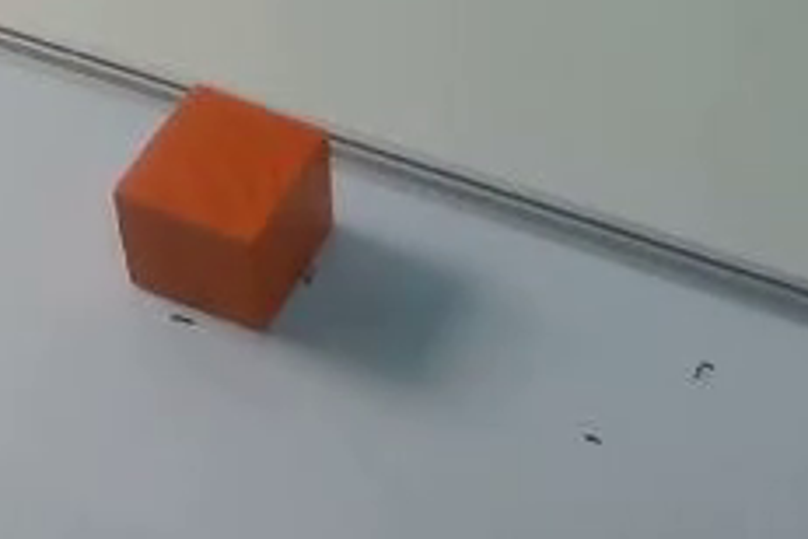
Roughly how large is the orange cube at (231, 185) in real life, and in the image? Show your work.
Physical span: about 6.7 cm
Edge pixels: (189, 302), (260, 105)
Apparent span = sqrt((260 - 189)^2 + (302 - 105)^2) = 209 px
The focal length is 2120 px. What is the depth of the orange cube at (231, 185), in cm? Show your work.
Distance from the camera = focal length * physical span / apparent span = 2120 * 6.7 / 209 = 68.0 cm
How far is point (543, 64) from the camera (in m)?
0.770
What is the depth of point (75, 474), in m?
0.651
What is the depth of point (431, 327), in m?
0.688
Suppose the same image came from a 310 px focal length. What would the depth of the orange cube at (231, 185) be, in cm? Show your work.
Distance from the camera = focal length * physical span / apparent span = 310 * 6.7 / 209 = 9.9 cm
